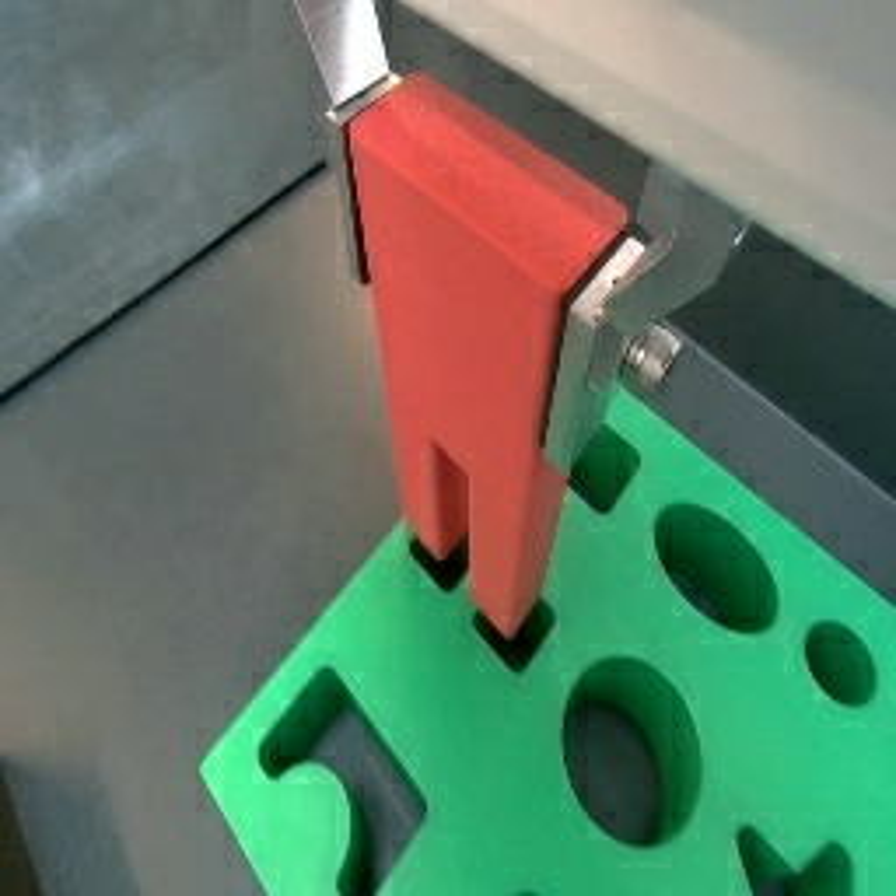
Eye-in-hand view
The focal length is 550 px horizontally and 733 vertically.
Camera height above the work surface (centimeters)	27.1
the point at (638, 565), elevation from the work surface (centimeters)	4.8
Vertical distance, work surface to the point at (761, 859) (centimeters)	4.0
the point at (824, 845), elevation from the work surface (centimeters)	4.9
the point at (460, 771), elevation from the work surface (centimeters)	5.0
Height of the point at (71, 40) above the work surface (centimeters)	9.3
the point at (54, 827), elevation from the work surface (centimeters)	0.0
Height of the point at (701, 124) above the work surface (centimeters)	23.1
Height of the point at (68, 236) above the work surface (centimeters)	3.7
